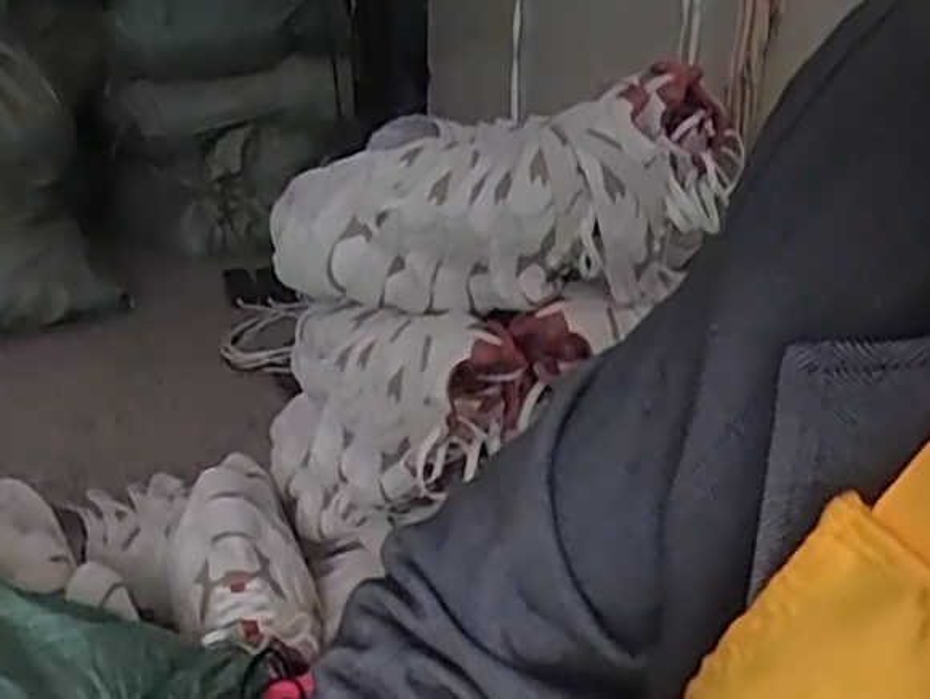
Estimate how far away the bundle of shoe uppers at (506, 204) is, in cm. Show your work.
Edges: (273, 263), (743, 162)
Physical span ~ 41.8 cm
Span in the image = sqrt((743 - 273)**2 + (263 - 162)**2) = 481 px
Focal length ~ 980 px
Distance = focal length * physical span / span in the image = 980 * 41.8 / 481 = 85.2 cm
